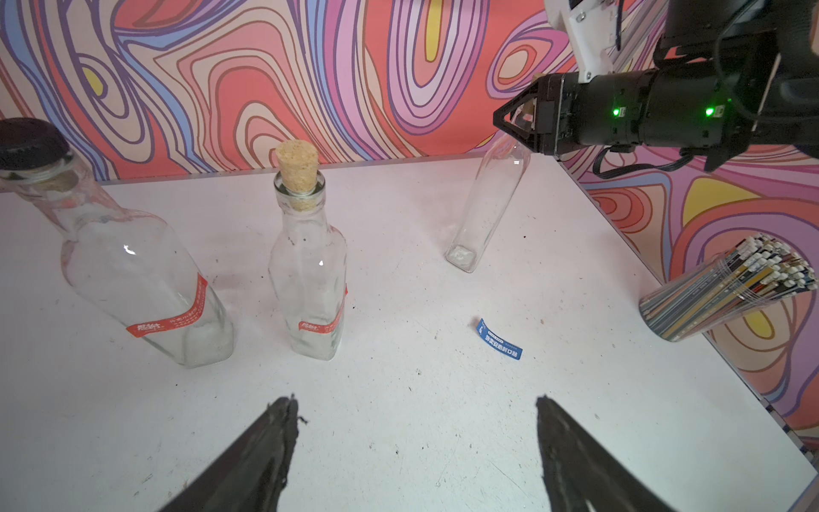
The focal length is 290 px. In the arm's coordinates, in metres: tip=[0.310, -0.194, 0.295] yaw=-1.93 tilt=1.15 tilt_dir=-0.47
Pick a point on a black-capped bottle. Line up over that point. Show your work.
Black-capped bottle: at (133, 275)
Spot straight below the gripper: (349, 470)
Gap right in the image ≈ -0.173 m
Gap up in the image ≈ 0.092 m
Image right, in the arm's axes = (cos(yaw), sin(yaw)) = (cos(-1.93), sin(-1.93)) = (-0.352, -0.936)
Image up, in the arm's axes = (-sin(yaw), cos(yaw)) = (0.936, -0.352)
Move = gap right · image right + gap up · image up = -0.173 · (-0.352, -0.936) + 0.092 · (0.936, -0.352) = (0.147, 0.130) m
Goal = tip + move = (0.310, -0.194) + (0.147, 0.130) = (0.457, -0.064) m
Length of the move = √(0.147² + 0.130²) = 0.196 m
Lined up before the move (within 0.02 m)? 0.196 ≥ 0.02, so no
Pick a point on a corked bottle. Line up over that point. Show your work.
Corked bottle: at (307, 275)
Spot straight below the gripper: (349, 470)
Gap right in the image ≈ -0.059 m
Gap up in the image ≈ 0.104 m
Image right, in the arm's axes = (cos(yaw), sin(yaw)) = (cos(-1.93), sin(-1.93)) = (-0.352, -0.936)
Image up, in the arm's axes = (-sin(yaw), cos(yaw)) = (0.936, -0.352)
Move = gap right · image right + gap up · image up = -0.059 · (-0.352, -0.936) + 0.104 · (0.936, -0.352) = (0.118, 0.019) m
Goal = tip + move = (0.310, -0.194) + (0.118, 0.019) = (0.428, -0.175) m
Length of the move = √(0.118² + 0.019²) = 0.120 m
Lined up before the move (within 0.02 m)? 0.120 ≥ 0.02, so no
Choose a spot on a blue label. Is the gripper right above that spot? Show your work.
Blue label: at (499, 346)
Spot straight below the gripper: (349, 470)
Gap right in the image ≈ 0.203 m
Gap up in the image ≈ 0.144 m
Image right, in the arm's axes = (cos(yaw), sin(yaw)) = (cos(-1.93), sin(-1.93)) = (-0.352, -0.936)
Image up, in the arm's axes = (-sin(yaw), cos(yaw)) = (0.936, -0.352)
Move = gap right · image right + gap up · image up = 0.203 · (-0.352, -0.936) + 0.144 · (0.936, -0.352) = (0.063, -0.241) m
Goal = tip + move = (0.310, -0.194) + (0.063, -0.241) = (0.373, -0.435) m
Length of the move = √(0.063² + (-0.241)²) = 0.249 m
Lined up (within 0.02 m)? 0.249 ≥ 0.02, so no
